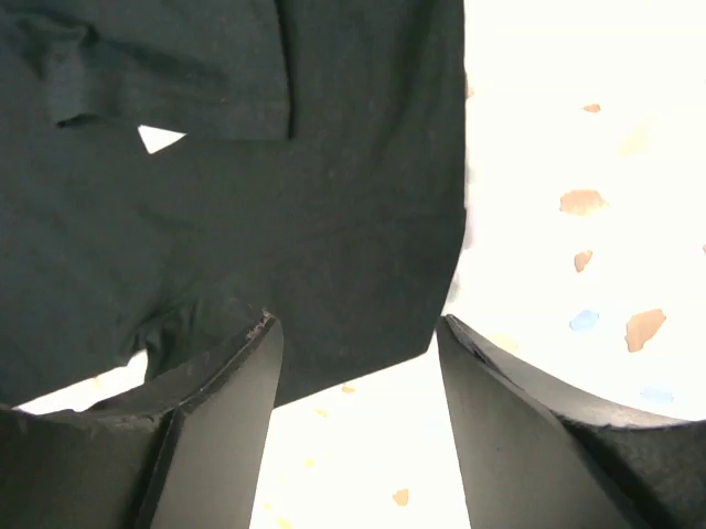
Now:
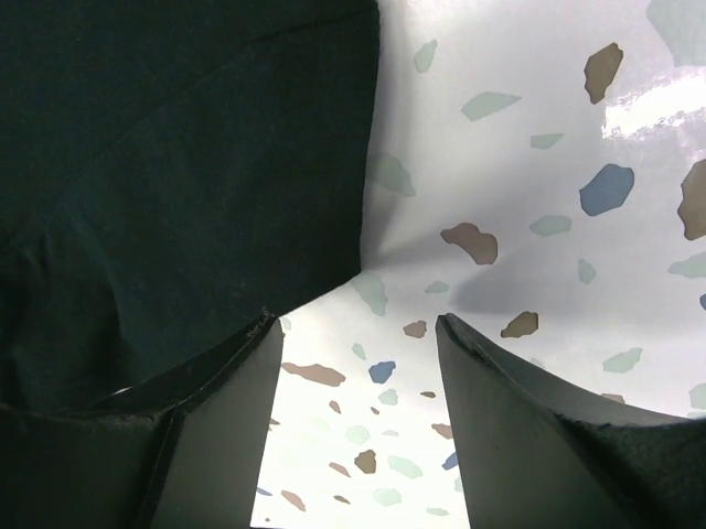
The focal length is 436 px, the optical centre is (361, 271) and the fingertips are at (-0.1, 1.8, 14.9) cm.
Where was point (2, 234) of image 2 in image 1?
[169, 295]
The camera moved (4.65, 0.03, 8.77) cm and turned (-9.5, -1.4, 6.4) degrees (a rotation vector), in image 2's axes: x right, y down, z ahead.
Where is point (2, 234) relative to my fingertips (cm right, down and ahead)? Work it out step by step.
In image 1: (169, 295)
Lens distortion: small
Corrected for the turn = (169, 295) rotated by (9.5, 1.4, -6.4) degrees = (181, 243)
Parallax in x = 181 − 2 = 179 px
Pixels from centre = 181 − 361 = -180 px
Depth = (focal length × move right − pixels from centre × move ahead) / parallax = (436 × 4.65 − (-180) × 8.77) / 179 = (2027.4 − (-1578.6)) / 179 = 3606 / 179 = 20.1 cm
Right of the camera ≈ -16.8 cm
Down from the camera ≈ -1.8 cm
Offset = (right, down, depth) − fingertips = (-16.8, -1.8, 20.1) − (-0.1, 1.8, 14.9) = (-16.7, -3.6, 5.2) cm
Between the fingers? no
